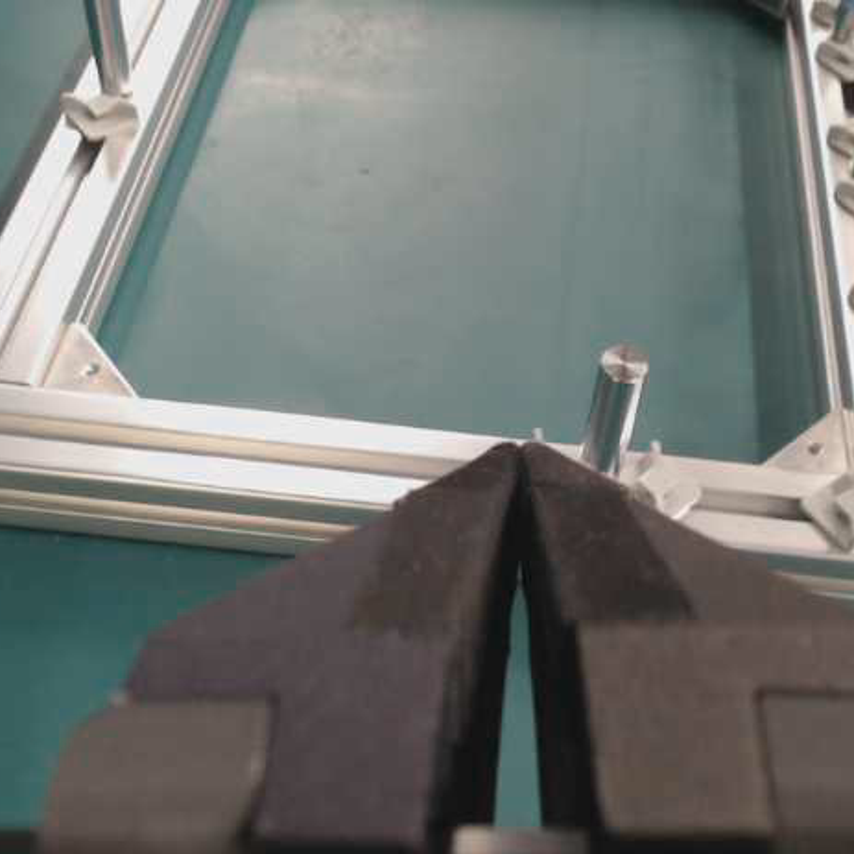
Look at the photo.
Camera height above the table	30.0 centimetres
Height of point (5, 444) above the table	2.8 centimetres
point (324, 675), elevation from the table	24.0 centimetres
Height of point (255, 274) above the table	0.0 centimetres
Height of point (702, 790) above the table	24.4 centimetres
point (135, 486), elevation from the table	2.4 centimetres
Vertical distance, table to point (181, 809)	24.3 centimetres
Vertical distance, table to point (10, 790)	0.0 centimetres
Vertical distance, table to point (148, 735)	24.1 centimetres
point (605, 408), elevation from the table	6.1 centimetres
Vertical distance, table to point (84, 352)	2.5 centimetres
